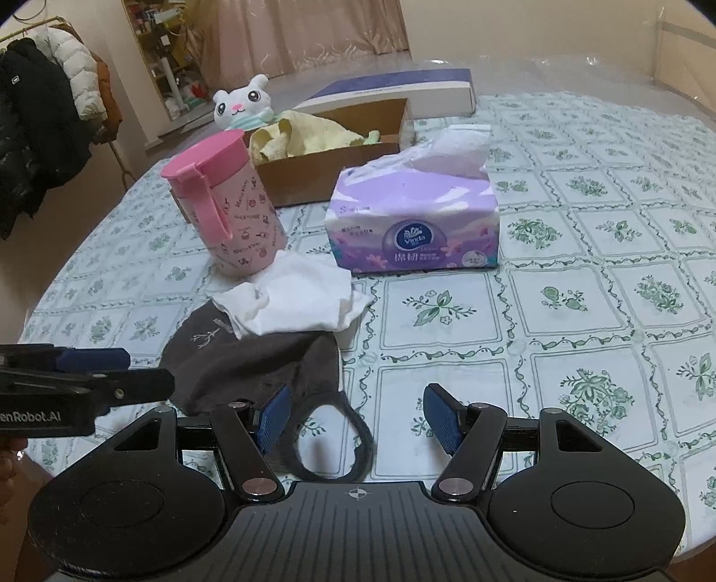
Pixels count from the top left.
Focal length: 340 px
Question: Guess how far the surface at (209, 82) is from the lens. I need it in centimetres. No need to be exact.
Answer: It's 179 cm away.

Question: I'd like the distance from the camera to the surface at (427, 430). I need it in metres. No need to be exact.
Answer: 0.19 m from the camera.

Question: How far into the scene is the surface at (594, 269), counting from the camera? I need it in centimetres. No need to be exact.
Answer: It's 23 cm away.

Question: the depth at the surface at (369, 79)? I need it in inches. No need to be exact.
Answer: Somewhere near 27 in.

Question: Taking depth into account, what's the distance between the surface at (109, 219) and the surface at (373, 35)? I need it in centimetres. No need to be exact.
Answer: My estimate is 185 cm.

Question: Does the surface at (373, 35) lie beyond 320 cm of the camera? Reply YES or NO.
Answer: NO

